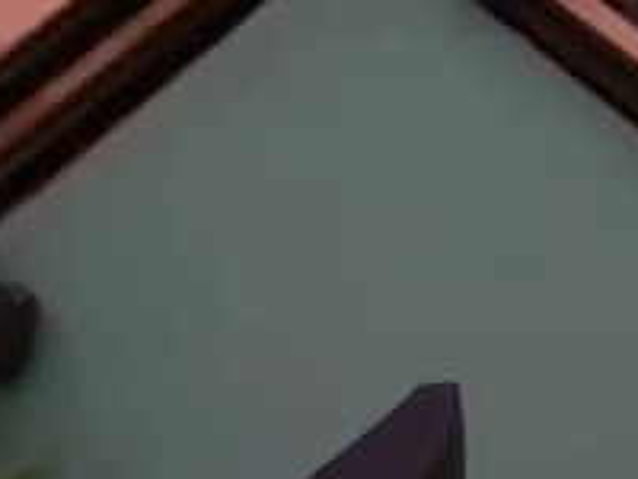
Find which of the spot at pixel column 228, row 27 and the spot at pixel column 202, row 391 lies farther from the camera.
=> The spot at pixel column 228, row 27.
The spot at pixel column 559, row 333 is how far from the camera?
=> About 437 millimetres.
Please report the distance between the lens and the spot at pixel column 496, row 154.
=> About 485 millimetres.
